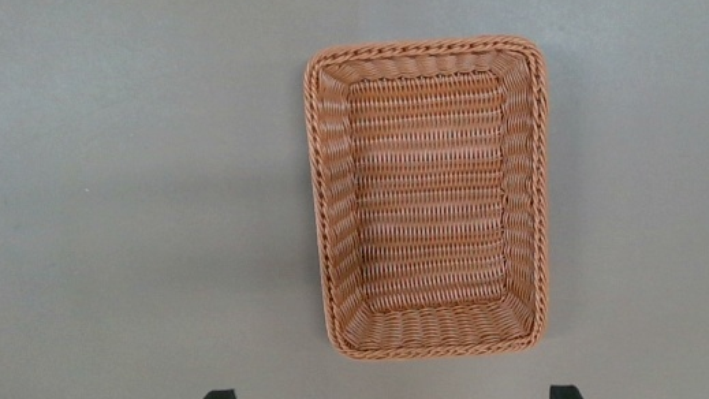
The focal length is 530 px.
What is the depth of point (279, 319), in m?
0.65
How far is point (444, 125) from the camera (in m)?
0.59
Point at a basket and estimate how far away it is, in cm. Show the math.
Position in the image: (428, 197)
Opposite edges: (422, 42), (442, 356)
Span in the image = √((442 − 422)² + (356 − 42)²) = 315 px
Physical span ≈ 34.0 cm
Depth = focal length × physical span / span in the image = 530 × 34.0 / 315 = 57.2 cm
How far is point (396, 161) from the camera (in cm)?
60.4
